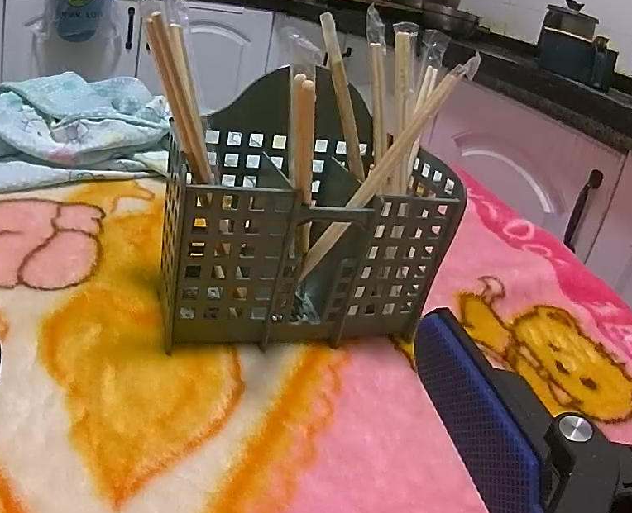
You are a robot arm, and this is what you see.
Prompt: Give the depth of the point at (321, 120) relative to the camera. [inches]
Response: 12.7 inches

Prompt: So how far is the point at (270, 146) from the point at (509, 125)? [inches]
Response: 21.0 inches

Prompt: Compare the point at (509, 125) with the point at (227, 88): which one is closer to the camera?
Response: the point at (509, 125)

